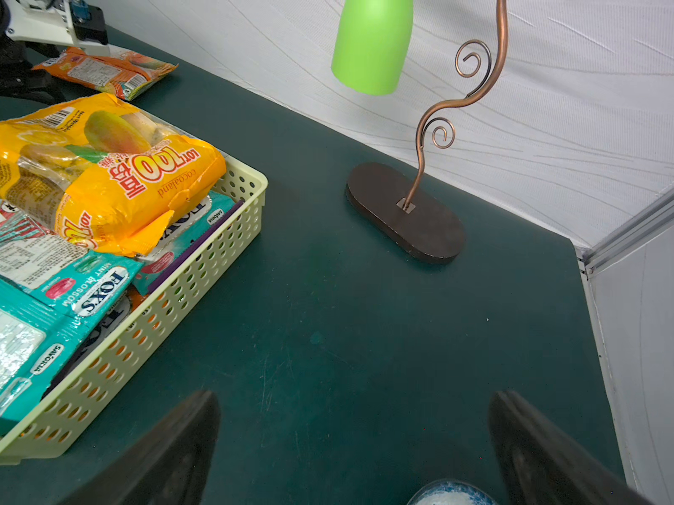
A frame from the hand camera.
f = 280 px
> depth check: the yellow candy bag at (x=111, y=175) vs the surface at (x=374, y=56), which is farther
the surface at (x=374, y=56)
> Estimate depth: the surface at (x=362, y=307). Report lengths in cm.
about 37.4 cm
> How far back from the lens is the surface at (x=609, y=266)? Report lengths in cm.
about 53.4 cm
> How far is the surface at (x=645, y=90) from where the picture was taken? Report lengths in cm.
about 37.1 cm
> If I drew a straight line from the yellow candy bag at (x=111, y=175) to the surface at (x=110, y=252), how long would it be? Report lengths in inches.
about 2.5 in
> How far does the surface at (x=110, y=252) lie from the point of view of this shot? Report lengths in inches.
about 10.3 in
